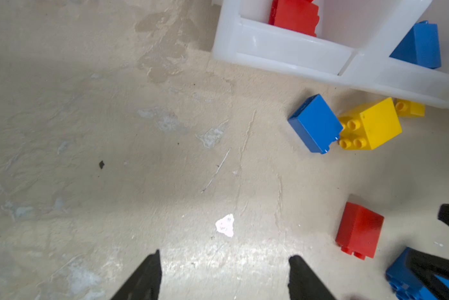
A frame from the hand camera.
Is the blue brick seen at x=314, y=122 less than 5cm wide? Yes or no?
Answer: Yes.
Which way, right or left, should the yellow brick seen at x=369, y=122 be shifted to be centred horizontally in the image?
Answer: Left.
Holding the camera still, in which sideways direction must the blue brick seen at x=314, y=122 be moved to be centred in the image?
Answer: Left.
